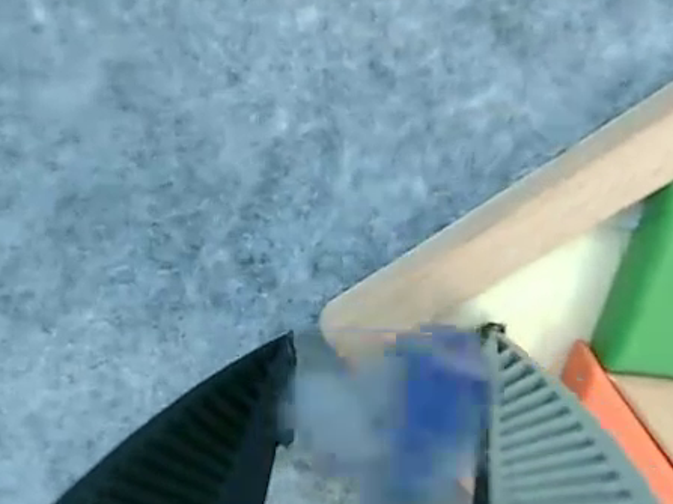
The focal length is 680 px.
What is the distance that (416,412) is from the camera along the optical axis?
0.112m

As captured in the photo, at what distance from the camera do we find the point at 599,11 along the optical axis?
0.096 metres

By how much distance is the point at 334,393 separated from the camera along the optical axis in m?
0.116

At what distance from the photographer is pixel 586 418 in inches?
3.83

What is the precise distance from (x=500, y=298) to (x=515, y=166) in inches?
0.93

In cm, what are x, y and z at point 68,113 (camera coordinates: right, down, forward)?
(-4.2, -2.2, 10.5)

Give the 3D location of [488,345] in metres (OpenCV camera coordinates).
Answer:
(0.026, 0.016, 0.115)

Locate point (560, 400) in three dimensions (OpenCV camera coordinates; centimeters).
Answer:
(3.3, 2.2, 10.1)

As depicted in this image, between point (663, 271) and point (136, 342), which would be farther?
point (136, 342)

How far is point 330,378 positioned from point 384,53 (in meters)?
0.054

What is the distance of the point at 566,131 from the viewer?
4.15 inches

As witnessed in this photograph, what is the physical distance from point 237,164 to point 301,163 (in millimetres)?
10

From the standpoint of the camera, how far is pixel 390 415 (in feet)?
0.372

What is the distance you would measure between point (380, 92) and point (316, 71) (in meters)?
0.010

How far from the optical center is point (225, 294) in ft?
0.401

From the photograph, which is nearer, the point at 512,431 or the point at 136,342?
the point at 512,431

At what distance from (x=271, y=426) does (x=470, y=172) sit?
0.053 metres

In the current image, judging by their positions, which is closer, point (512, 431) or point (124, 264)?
point (512, 431)

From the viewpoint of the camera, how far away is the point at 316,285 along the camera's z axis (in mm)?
121

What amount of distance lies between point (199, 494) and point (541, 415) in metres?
0.049

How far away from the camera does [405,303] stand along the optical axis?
11.5cm
